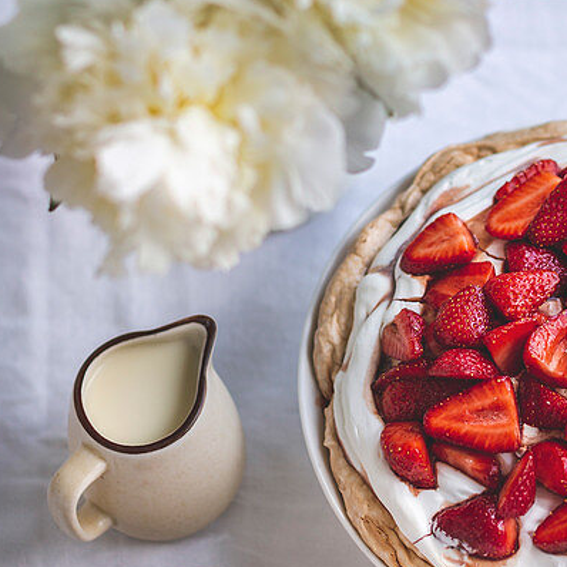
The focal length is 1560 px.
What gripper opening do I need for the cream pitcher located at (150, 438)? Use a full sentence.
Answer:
For the cream pitcher located at (150, 438), the width is 8.6 centimeters.
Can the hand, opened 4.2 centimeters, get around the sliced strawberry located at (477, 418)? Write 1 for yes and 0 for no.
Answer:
1
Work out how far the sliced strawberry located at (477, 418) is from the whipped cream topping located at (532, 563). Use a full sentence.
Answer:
The whipped cream topping located at (532, 563) lies at a distance from the sliced strawberry located at (477, 418) of about 6.8 centimeters.
